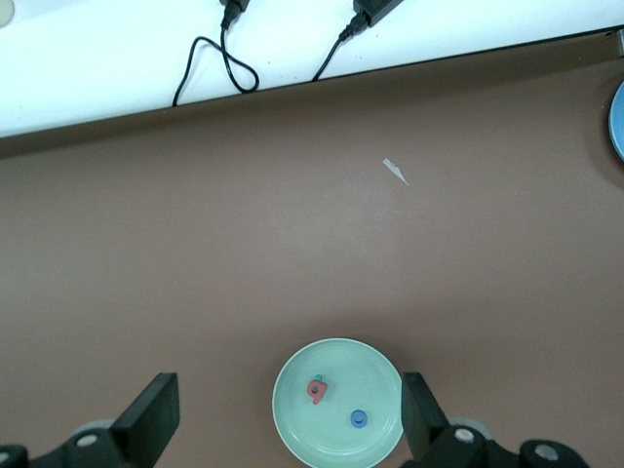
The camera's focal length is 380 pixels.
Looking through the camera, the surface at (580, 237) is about 560 mm away.
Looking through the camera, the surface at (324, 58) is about 608 mm away.
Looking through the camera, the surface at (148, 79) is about 631 mm away.
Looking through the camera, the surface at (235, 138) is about 616 mm away.
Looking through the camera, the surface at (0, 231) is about 642 mm away.
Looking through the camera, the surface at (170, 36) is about 630 mm away.
